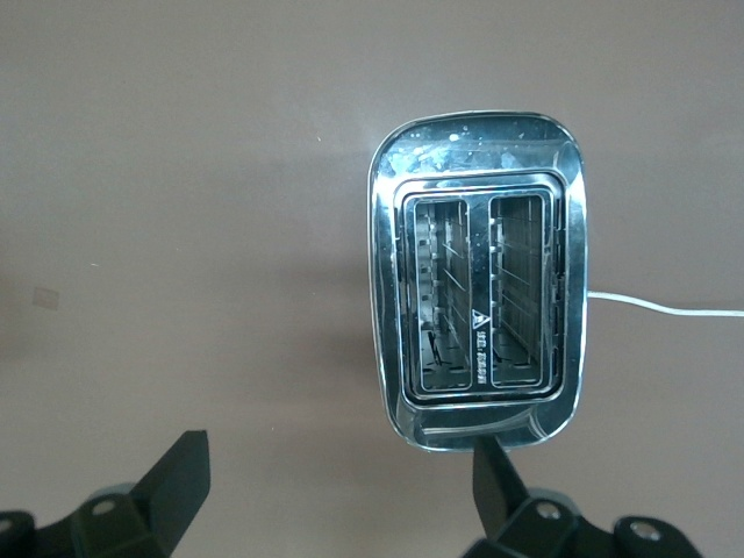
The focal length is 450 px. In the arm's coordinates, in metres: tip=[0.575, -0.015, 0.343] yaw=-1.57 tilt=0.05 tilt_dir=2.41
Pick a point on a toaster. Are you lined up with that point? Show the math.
Toaster: at (477, 307)
Where the gripper would land: (371, 287)
Gap right in the picture ≈ 0.081 m
Gap up in the picture ≈ 0.014 m, ignoring height (the point only appears below the landing spot because of the viewpoint)
Picture right, in the arm's axes = (cos(yaw), sin(yaw)) = (cos(-1.57), sin(-1.57)) = (0.001, -1.000)
Picture up, in the arm's axes = (-sin(yaw), cos(yaw)) = (1.000, 0.001)
Move = gap right · picture right + gap up · picture up = 0.081 · (0.001, -1.000) + 0.014 · (1.000, 0.001) = (0.014, -0.081) m
Target = tip + move = (0.575, -0.015) + (0.014, -0.081) = (0.589, -0.096) m
Length of the move = √(0.014² + (-0.081)²) = 0.082 m
Lined up (within 0.02 m)? 0.082 ≥ 0.02, so no
